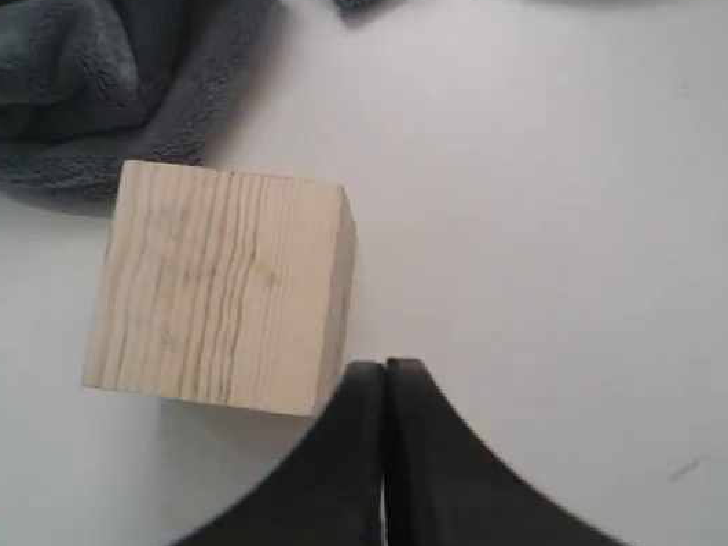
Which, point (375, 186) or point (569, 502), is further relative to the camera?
point (375, 186)

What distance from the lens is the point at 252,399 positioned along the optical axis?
9.01 inches

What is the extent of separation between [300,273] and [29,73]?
5.91 inches

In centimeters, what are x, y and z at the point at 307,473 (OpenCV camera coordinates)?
(-0.6, 2.3, 7.9)

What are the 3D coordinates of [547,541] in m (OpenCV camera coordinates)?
(0.017, 0.024, 0.063)

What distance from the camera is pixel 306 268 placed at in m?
0.238

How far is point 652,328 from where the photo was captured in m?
0.303

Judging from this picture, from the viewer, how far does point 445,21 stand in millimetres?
338

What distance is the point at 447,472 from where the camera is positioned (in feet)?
0.260

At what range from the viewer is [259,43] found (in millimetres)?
316

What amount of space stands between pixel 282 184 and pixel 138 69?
0.114m

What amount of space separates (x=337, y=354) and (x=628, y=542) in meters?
0.146

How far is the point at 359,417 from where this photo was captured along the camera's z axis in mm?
94

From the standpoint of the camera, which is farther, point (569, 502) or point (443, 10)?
point (443, 10)

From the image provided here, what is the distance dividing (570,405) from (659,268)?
0.075 meters

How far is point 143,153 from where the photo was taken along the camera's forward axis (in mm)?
308

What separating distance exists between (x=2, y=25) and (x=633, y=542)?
34.1cm

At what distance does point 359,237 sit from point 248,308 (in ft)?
0.319

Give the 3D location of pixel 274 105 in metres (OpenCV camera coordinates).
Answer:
(-0.044, -0.083, 0.336)

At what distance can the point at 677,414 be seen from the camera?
0.972ft

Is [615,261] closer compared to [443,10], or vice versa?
[615,261]
